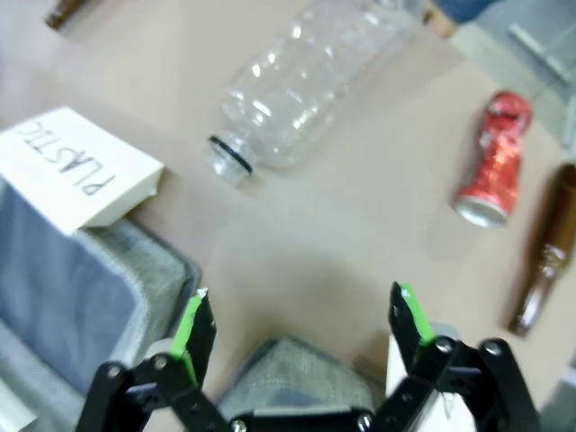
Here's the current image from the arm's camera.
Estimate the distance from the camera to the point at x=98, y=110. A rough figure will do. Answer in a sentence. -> It's 305 mm away.
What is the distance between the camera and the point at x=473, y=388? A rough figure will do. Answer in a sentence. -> I'd say 86 mm.
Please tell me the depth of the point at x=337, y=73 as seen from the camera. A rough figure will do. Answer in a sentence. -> I'd say 282 mm.
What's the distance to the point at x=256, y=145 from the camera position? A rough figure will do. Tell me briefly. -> Approximately 282 mm.
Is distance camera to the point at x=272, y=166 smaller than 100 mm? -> no
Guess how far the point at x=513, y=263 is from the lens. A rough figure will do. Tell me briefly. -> 250 mm.
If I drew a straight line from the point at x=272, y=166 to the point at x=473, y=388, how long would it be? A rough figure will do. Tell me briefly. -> About 232 mm, straight-line.
